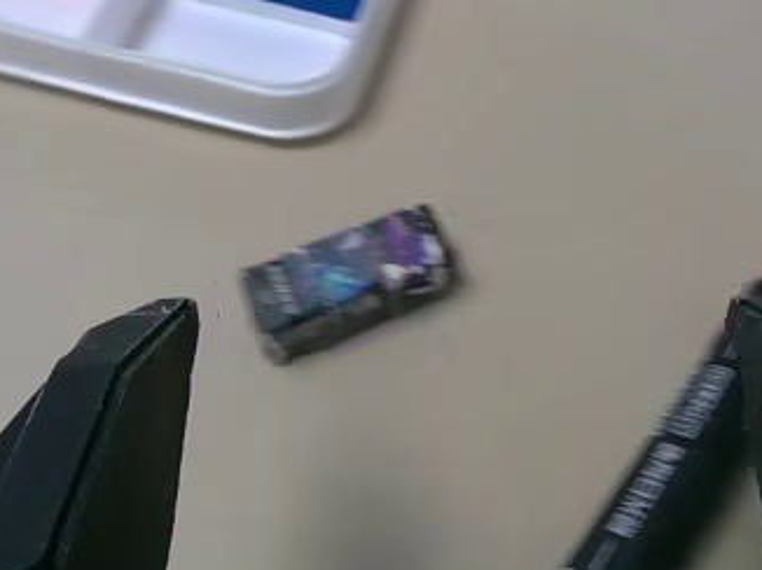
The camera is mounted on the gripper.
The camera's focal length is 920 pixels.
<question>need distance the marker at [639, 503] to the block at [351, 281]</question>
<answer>About 6.8cm, straight-line.</answer>
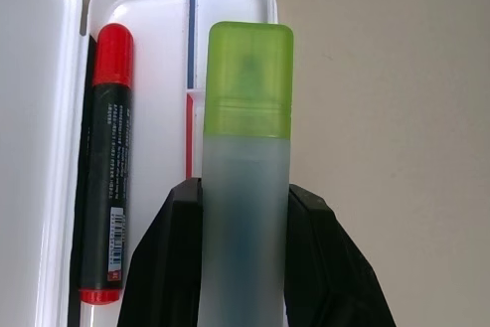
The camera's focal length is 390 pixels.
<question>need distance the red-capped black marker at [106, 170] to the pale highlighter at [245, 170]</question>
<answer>About 7.7cm, straight-line.</answer>
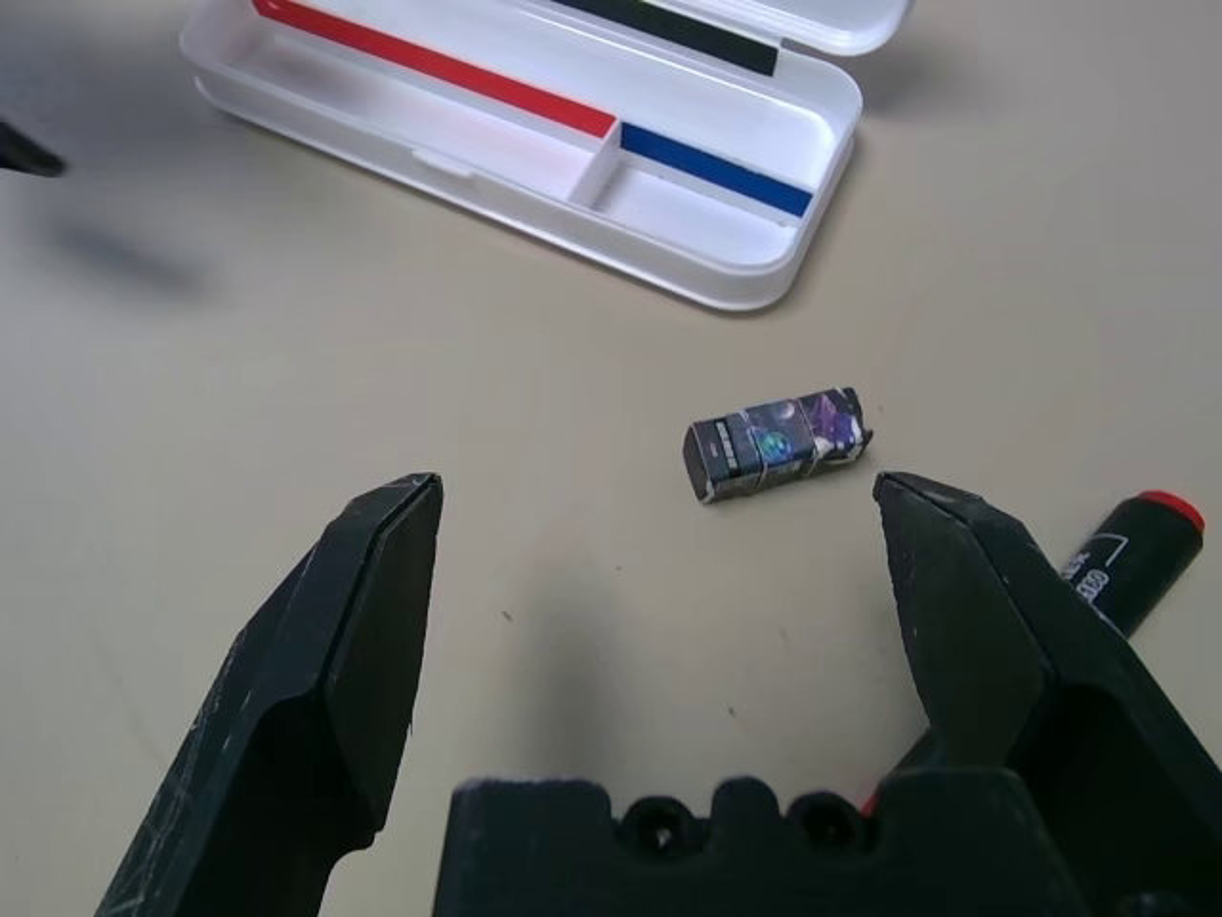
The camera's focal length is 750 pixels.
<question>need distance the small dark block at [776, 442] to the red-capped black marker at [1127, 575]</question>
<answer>About 8.3cm, straight-line.</answer>
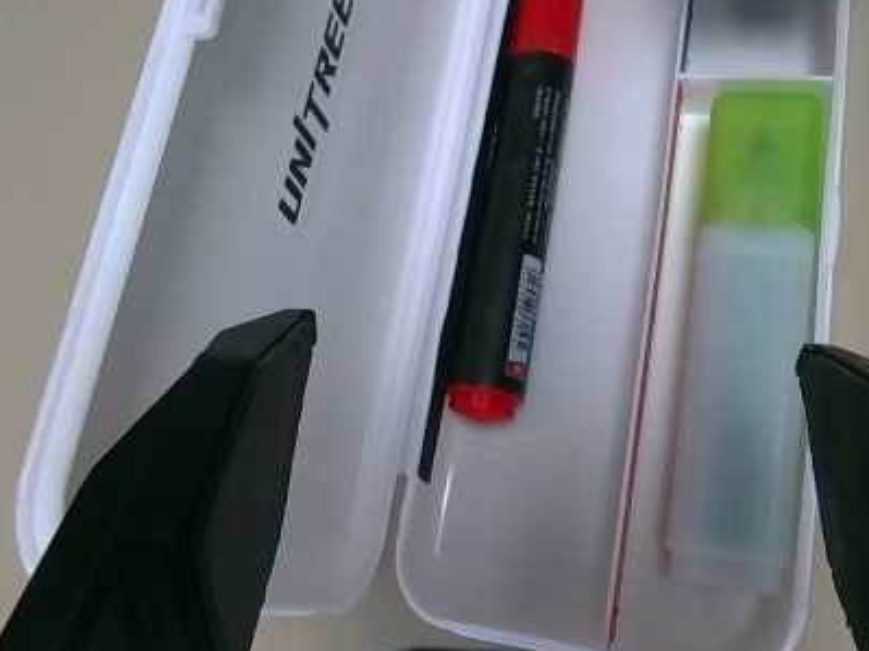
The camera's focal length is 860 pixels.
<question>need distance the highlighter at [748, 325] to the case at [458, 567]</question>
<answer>About 8.5cm, straight-line.</answer>
